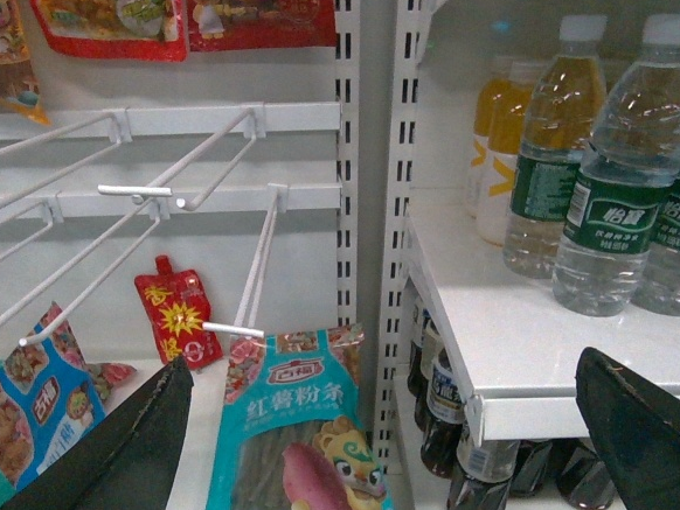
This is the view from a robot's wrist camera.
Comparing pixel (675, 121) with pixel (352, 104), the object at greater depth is pixel (352, 104).
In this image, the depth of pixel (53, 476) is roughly 6.6 cm.
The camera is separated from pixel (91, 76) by 51.6 cm.
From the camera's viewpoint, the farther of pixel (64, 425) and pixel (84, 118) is pixel (84, 118).
